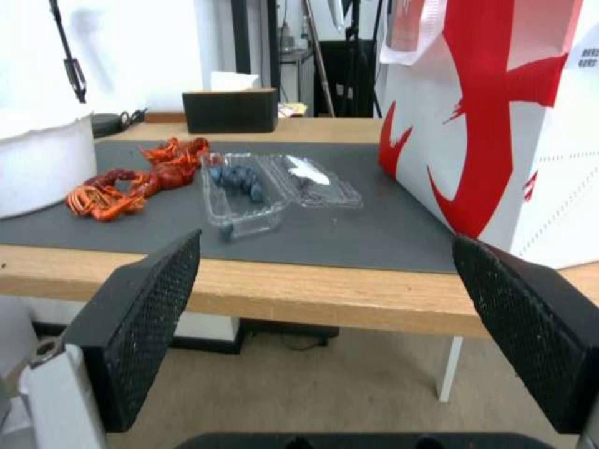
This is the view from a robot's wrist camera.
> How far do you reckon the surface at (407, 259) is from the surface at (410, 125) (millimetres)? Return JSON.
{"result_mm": 151}
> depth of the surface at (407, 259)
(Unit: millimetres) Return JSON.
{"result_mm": 340}
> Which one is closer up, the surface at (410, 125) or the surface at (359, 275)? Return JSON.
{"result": "surface at (359, 275)"}
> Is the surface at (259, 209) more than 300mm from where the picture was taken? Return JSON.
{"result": true}
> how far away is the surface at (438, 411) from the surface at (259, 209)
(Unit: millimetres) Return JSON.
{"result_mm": 976}
